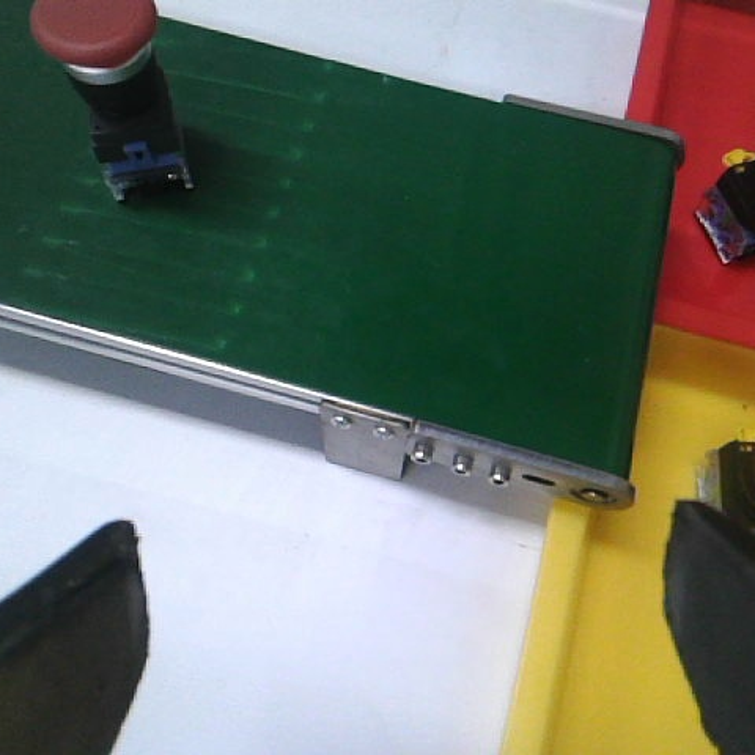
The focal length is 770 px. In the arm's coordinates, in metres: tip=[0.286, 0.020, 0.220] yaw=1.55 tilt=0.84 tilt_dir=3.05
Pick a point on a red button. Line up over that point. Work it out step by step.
Red button: pixel (85, 32)
Going straight down, the gripper lands at: (378, 688)
Offset right in the picture ≈ -0.092 m
Offset up in the picture ≈ 0.170 m
Picture right, in the arm's axes = (cos(yaw), sin(yaw)) = (cos(1.55), sin(1.55)) = (0.021, 1.000)
Picture up, in the arm's axes = (-sin(yaw), cos(yaw)) = (-1.000, 0.021)
Move = offset right × picture right + offset up × picture up = -0.092 × (0.021, 1.000) + 0.170 × (-1.000, 0.021) = (-0.172, -0.088) m
Goal = tip + move = (0.286, 0.020) + (-0.172, -0.088) = (0.114, -0.068) m
Distance to move = √((-0.172)² + (-0.088)²) = 0.193 m
Lined up before the move (within 0.02 m)? 0.193 ≥ 0.02, so no
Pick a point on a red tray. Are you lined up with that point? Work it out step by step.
Red tray: pixel (722, 62)
Going straight down, the gripper lands at: (378, 688)
Offset right in the picture ≈ 0.191 m
Offset up in the picture ≈ 0.320 m
Picture right, in the arm's axes = (cos(yaw), sin(yaw)) = (cos(1.55), sin(1.55)) = (0.021, 1.000)
Picture up, in the arm's axes = (-sin(yaw), cos(yaw)) = (-1.000, 0.021)
Move = offset right × picture right + offset up × picture up = 0.191 × (0.021, 1.000) + 0.320 × (-1.000, 0.021) = (-0.316, 0.198) m
Goal = tip + move = (0.286, 0.020) + (-0.316, 0.198) = (-0.030, 0.218) m
Distance to move = √((-0.316)² + 0.198²) = 0.373 m
Lined up (within 0.02 m)? 0.373 ≥ 0.02, so no
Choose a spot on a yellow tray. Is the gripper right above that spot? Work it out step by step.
Yellow tray: pixel (603, 688)
Going straight down, the gripper lands at: (378, 688)
Offset right in the picture ≈ 0.087 m
Offset up in the picture ≈ 0.000 m
Picture right, in the arm's axes = (cos(yaw), sin(yaw)) = (cos(1.55), sin(1.55)) = (0.021, 1.000)
Picture up, in the arm's axes = (-sin(yaw), cos(yaw)) = (-1.000, 0.021)
Move = offset right × picture right + offset up × picture up = 0.087 × (0.021, 1.000) + 0.000 × (-1.000, 0.021) = (0.002, 0.087) m
Goal = tip + move = (0.286, 0.020) + (0.002, 0.087) = (0.288, 0.107) m
Distance to move = √(0.002² + 0.087²) = 0.087 m
Lined up (within 0.02 m)? 0.087 ≥ 0.02, so no
